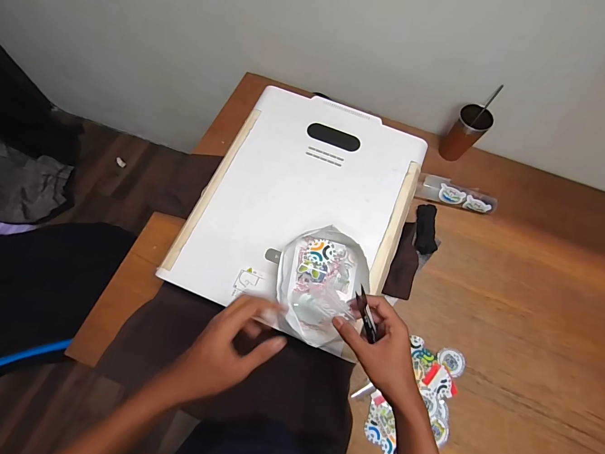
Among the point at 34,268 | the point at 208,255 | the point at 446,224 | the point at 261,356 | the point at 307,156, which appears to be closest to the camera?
the point at 261,356

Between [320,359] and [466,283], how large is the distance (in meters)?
0.403

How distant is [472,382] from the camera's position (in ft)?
2.279

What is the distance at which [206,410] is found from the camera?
0.626 m

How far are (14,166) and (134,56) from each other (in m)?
0.849

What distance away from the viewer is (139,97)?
5.790 feet

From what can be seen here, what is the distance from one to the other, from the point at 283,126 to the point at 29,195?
164.6cm

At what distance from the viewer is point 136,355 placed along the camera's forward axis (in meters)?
0.647

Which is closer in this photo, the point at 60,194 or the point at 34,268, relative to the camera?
the point at 34,268

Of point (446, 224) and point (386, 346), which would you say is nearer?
point (386, 346)

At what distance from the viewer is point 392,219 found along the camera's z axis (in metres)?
0.648

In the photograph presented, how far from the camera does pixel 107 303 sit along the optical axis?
2.435ft

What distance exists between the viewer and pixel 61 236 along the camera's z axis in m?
1.210

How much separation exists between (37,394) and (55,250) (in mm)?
650

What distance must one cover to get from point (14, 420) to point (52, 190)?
1066 mm

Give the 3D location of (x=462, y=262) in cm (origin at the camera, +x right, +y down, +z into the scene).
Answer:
(39.7, 8.7, 79.3)

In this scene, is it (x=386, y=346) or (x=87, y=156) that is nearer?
(x=386, y=346)

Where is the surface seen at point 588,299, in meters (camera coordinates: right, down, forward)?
(0.701, 0.178, 0.780)

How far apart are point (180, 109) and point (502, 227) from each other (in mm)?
1642

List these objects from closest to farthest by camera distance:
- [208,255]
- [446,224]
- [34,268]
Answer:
[208,255], [446,224], [34,268]

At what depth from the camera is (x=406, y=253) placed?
2.522 feet

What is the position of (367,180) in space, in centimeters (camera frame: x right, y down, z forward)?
(13.8, -9.8, 67.5)

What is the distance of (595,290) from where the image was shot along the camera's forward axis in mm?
785
